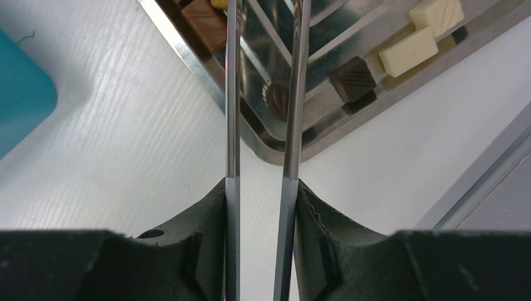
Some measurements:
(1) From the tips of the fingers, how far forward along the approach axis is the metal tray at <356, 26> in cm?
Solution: 12.0
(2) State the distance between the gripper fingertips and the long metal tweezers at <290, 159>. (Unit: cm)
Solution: 3.5
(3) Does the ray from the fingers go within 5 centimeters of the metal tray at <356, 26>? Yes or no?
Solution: no
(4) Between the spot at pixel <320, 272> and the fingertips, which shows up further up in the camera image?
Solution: the fingertips
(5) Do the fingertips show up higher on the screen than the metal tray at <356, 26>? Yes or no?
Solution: no
